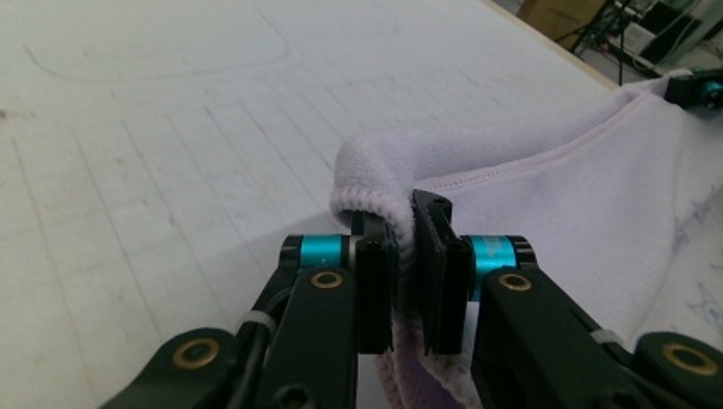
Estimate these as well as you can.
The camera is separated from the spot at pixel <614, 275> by 18 centimetres.
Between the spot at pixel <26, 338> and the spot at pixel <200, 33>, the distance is 20 centimetres.
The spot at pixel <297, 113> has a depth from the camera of 21 centimetres.
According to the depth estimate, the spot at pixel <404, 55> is 31 centimetres from the camera.
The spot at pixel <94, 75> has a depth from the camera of 19 centimetres.
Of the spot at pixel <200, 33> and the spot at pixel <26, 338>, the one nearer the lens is the spot at pixel <26, 338>.
